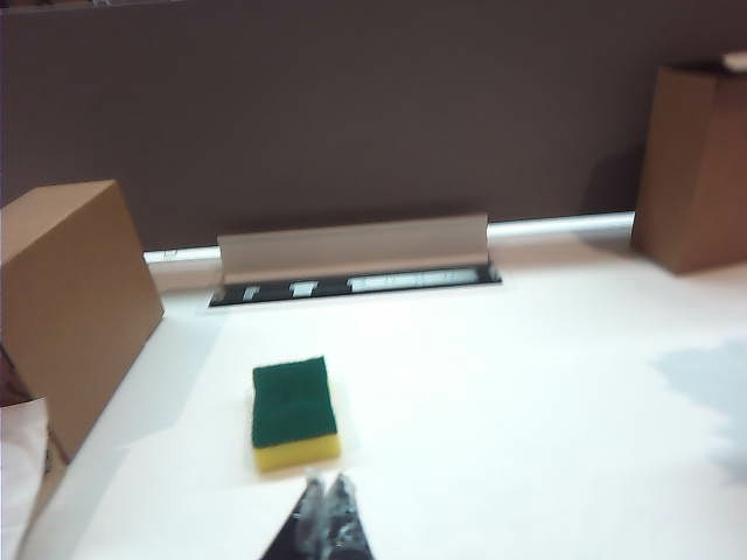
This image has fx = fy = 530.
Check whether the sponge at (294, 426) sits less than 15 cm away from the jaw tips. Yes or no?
No.
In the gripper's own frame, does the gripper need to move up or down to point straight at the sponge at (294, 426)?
Down.
